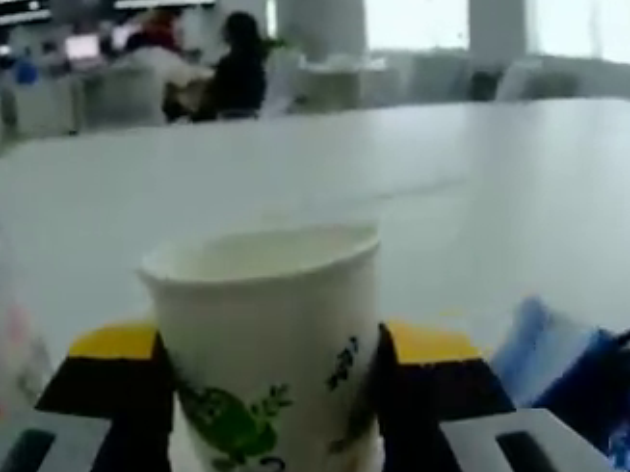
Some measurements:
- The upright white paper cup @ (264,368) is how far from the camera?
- Around 8.1 cm
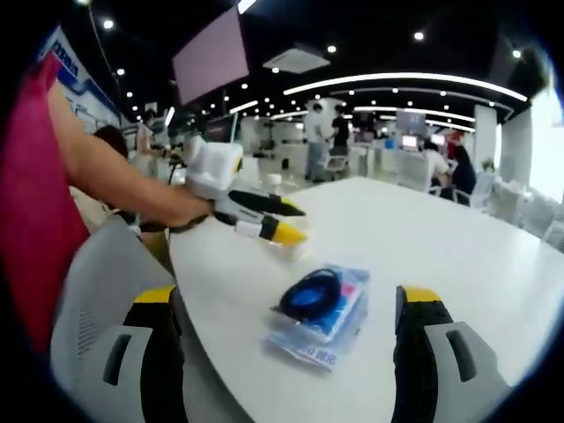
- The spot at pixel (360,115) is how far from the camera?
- Around 306.6 cm
